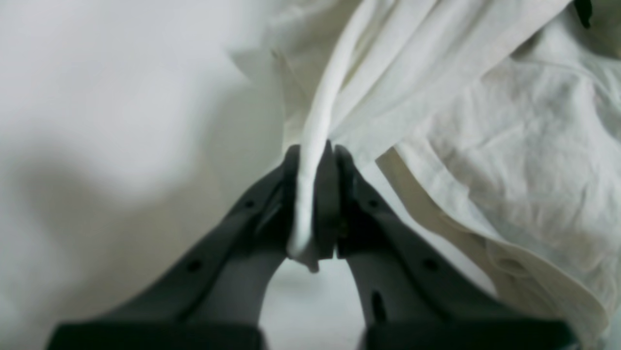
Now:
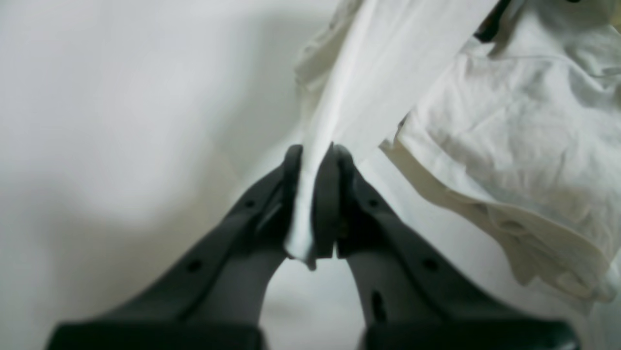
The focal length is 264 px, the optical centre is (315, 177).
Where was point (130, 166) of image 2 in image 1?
[18, 146]
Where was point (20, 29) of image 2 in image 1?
out of view
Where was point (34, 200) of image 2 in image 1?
out of view
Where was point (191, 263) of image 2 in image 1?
on the gripper
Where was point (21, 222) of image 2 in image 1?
out of view
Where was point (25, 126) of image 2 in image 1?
out of view
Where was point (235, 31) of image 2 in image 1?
out of view
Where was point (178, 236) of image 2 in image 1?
[76, 250]
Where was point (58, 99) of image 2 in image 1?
out of view
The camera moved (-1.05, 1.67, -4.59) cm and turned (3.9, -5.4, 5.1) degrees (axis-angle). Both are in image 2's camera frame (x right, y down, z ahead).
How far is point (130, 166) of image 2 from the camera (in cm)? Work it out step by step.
Match in image 1: (18, 146)
Lens distortion: too large to triangulate
Depth by eye ≈ 21.9 cm
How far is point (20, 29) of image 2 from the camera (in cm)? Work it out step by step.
Match in image 1: out of view, so can't triangulate
Depth by eye ≈ 27.1 cm
